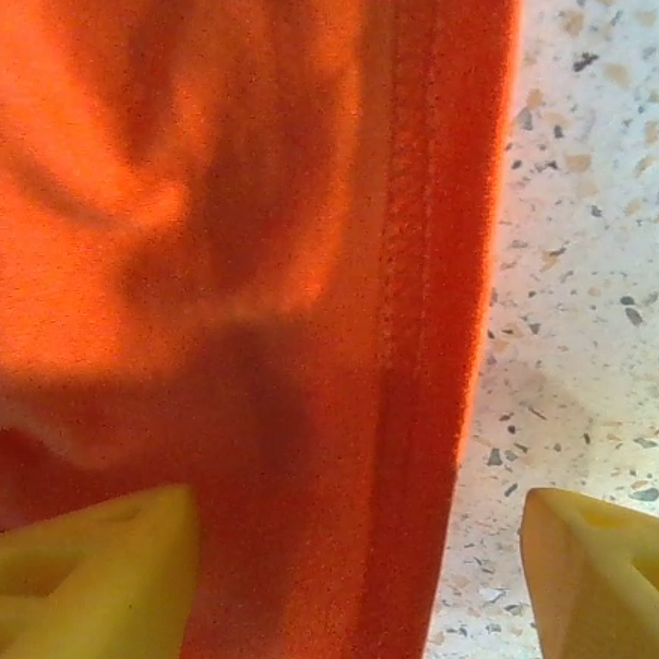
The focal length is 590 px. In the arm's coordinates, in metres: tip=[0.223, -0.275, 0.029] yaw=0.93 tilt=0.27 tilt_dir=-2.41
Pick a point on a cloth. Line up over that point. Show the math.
Cloth: at (182, 192)
Spot straight below the gripper: (374, 477)
Gap right in the picture: about -0.032 m
Gap up in the picture: about 0.047 m
Picture right, in the arm's axes = (cos(yaw), sin(yaw)) = (cos(0.93), sin(0.93)) = (0.598, 0.802)
Picture up, in the arm's axes = (-sin(yaw), cos(yaw)) = (-0.802, 0.598)
Move = gap right * picture right + gap up * picture up = -0.032 * (0.598, 0.802) + 0.047 * (-0.802, 0.598) = (-0.057, 0.002) m
Target = tip + move = (0.223, -0.275) + (-0.057, 0.002) = (0.166, -0.273) m
Length of the move = sqrt((-0.057)^2 + 0.002^2) = 0.057 m
Lined up before moving (within 0.02 m)? 0.057 >= 0.02, so no
